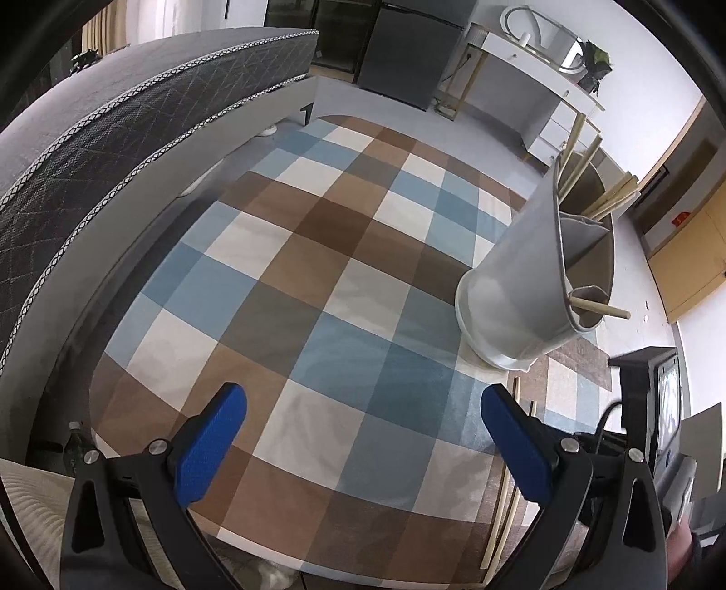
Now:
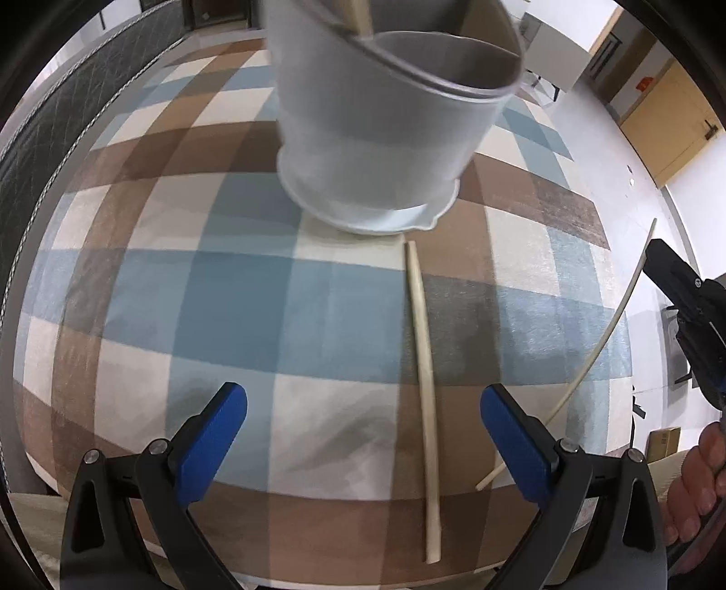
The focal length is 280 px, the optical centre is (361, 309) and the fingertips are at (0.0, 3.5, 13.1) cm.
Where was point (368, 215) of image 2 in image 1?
[498, 356]
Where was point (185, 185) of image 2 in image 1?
[377, 279]
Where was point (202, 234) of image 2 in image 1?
[395, 330]
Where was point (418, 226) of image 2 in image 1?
[522, 369]
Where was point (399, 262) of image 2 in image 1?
[506, 386]
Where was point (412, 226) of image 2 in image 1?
[519, 368]
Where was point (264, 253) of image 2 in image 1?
[437, 360]
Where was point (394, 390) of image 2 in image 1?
[490, 458]
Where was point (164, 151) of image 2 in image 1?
[351, 231]
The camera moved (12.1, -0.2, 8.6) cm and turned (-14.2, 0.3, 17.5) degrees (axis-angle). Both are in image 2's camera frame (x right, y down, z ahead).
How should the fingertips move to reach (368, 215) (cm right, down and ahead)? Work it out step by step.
Same point in image 1: (498, 356)
Lens distortion: too large to triangulate
Depth by eye ≈ 14.1 cm
Right of the camera ≈ 0.3 cm
Down from the camera ≈ -4.9 cm
From the fingertips = (right, down, depth) − fingertips = (0.3, -4.9, 14.1) − (0.0, 3.5, 13.1) = (0.3, -8.4, 1.0) cm
Between the fingers? no
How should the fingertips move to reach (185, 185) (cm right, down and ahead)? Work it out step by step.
Same point in image 1: (377, 279)
Lens distortion: too large to triangulate
Depth by eye ≈ 15.7 cm
Right of the camera ≈ -12.7 cm
Down from the camera ≈ -8.9 cm
From the fingertips = (right, down, depth) − fingertips = (-12.7, -8.9, 15.7) − (0.0, 3.5, 13.1) = (-12.7, -12.4, 2.6) cm
Between the fingers? no
